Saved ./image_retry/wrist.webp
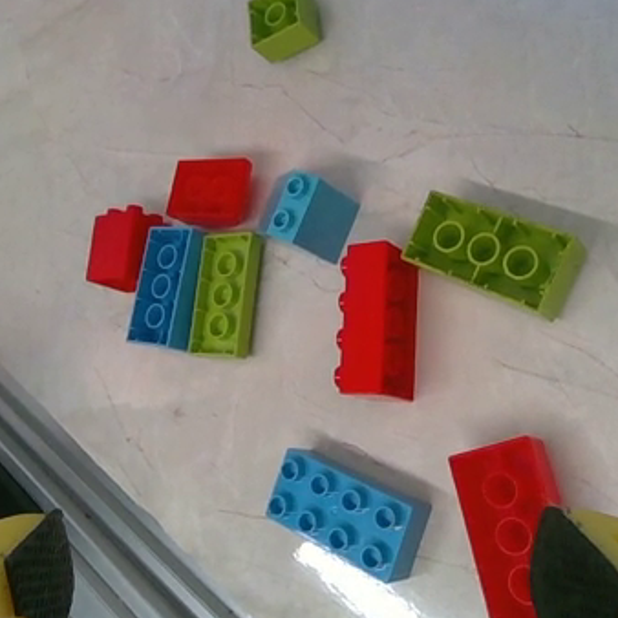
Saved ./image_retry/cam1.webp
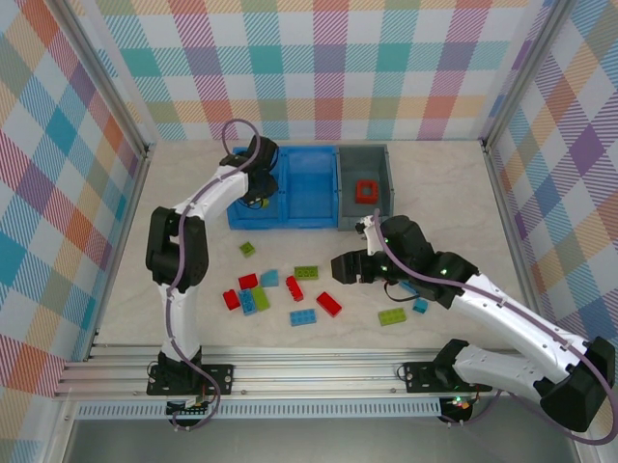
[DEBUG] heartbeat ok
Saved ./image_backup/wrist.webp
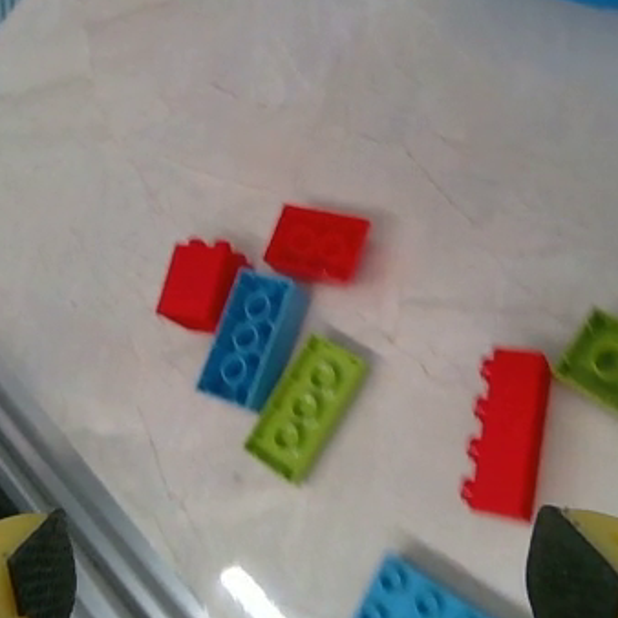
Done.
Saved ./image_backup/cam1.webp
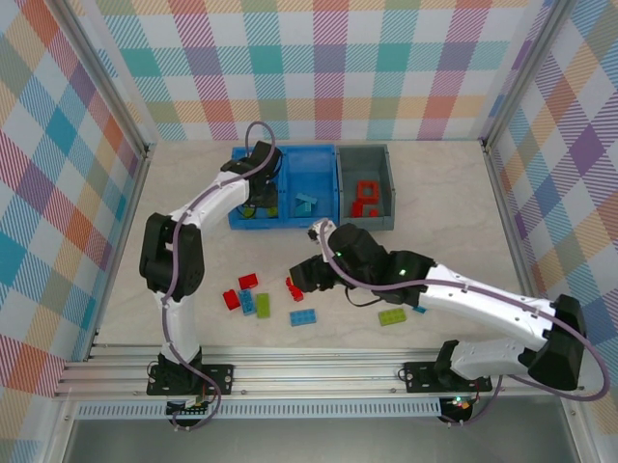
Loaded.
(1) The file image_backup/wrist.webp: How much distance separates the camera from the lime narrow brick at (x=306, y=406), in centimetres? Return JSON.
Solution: {"result_cm": 33.1}
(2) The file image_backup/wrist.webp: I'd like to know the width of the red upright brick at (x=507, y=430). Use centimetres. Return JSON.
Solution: {"result_cm": 2.5}
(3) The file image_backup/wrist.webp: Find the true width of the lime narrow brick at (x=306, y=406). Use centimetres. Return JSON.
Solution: {"result_cm": 3.4}
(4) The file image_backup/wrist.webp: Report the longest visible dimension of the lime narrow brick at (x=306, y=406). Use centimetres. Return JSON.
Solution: {"result_cm": 6.4}
